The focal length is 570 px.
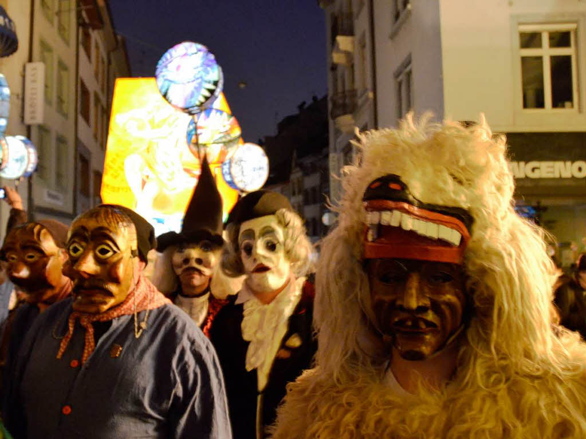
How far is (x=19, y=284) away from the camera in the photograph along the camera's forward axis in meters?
2.88

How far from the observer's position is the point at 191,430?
202cm

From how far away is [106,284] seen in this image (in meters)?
2.11

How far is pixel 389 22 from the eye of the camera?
12686mm

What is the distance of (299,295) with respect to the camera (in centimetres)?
313

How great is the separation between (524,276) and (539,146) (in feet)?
28.6

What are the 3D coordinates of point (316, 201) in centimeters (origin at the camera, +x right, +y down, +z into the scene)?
(165, -125, 4016)

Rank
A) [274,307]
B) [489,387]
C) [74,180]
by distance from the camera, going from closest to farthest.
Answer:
[489,387] → [274,307] → [74,180]

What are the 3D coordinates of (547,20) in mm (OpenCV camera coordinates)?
(4200, -3282, 9435)

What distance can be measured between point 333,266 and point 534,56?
30.5ft

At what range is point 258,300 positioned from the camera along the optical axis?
3.13 metres

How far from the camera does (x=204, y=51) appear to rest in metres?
7.21

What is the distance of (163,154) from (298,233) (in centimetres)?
626

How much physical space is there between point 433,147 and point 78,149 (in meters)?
18.7

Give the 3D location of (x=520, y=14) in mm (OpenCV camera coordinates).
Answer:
(3693, -3330, 9279)

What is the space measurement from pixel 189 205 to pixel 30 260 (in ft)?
5.38

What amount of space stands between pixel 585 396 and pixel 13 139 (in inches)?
387

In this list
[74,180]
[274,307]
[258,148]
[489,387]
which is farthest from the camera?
[74,180]

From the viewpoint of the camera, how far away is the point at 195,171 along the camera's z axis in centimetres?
900

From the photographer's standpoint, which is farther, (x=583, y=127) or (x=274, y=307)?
(x=583, y=127)

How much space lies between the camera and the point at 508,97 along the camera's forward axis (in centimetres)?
927

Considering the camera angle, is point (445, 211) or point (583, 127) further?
point (583, 127)
